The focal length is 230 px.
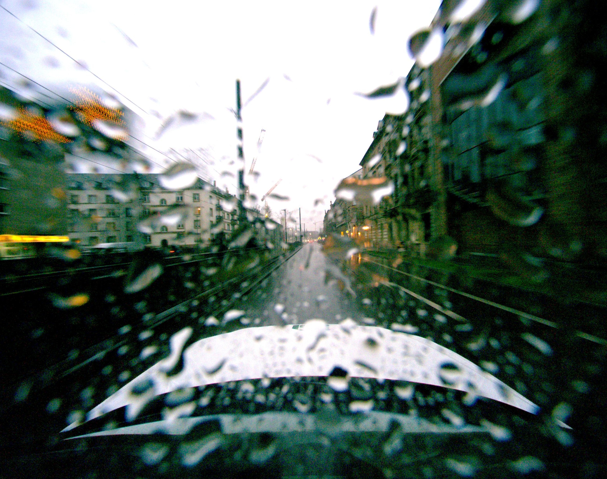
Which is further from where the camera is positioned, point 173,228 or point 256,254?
point 173,228

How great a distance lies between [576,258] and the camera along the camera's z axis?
8850 mm

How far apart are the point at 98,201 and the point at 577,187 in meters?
72.5

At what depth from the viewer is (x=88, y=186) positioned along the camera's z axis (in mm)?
51434

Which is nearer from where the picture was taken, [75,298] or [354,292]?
[75,298]

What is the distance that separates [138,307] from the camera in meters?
3.21

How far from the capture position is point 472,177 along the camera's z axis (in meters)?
15.0

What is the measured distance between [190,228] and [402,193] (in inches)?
1924

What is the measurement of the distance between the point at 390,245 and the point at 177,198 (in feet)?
162

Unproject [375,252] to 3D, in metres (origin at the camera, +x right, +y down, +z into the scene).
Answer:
(7.33, 1.47, 24.48)

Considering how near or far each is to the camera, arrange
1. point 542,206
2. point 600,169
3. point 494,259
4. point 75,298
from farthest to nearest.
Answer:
point 494,259 > point 542,206 > point 600,169 > point 75,298

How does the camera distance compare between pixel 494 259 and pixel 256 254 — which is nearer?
pixel 256 254

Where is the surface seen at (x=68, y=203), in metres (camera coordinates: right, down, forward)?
(-33.10, -4.80, 31.36)

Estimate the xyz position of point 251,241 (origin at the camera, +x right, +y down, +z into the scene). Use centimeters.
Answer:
(-289, 18, 1165)

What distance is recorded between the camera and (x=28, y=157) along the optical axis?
337cm

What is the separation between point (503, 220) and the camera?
43.5 feet

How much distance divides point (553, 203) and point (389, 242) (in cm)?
2044

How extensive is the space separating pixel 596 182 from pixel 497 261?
184 inches

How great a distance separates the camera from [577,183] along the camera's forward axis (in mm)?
8824

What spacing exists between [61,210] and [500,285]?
151 ft

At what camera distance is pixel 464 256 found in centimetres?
1477

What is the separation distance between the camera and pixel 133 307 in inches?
122

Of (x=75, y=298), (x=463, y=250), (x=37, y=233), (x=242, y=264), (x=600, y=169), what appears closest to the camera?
(x=75, y=298)
